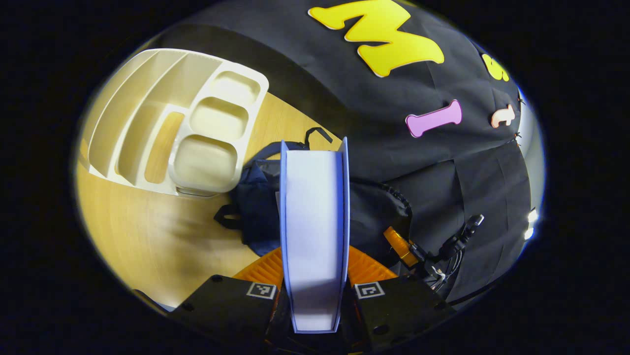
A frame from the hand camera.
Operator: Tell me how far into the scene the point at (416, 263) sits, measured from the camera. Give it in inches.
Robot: approx. 7.5in
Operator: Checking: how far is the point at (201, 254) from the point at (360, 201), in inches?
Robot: approx. 14.9in
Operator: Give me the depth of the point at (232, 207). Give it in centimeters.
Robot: approx. 29.8cm
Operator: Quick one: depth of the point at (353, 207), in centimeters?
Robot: approx. 34.4cm
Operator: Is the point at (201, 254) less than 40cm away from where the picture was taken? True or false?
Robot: true
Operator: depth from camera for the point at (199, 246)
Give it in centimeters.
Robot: approx. 22.9cm
